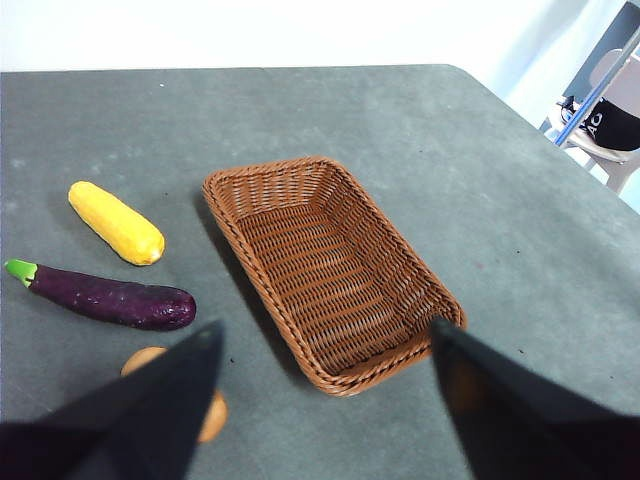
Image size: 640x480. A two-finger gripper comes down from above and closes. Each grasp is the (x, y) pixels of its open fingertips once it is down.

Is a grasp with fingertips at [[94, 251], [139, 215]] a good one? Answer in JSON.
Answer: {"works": true}

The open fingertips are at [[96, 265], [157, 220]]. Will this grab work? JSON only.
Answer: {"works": true}

